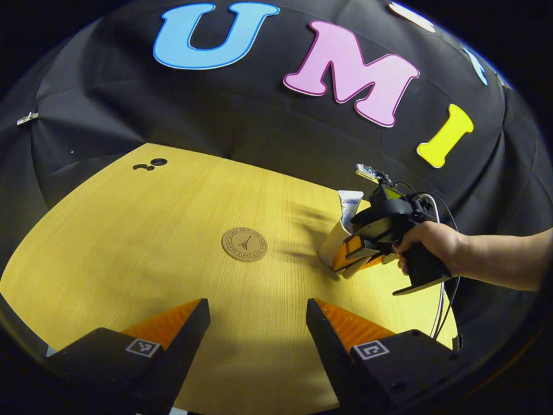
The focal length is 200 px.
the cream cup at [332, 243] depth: 37 cm
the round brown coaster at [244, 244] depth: 36 cm
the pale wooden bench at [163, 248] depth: 29 cm
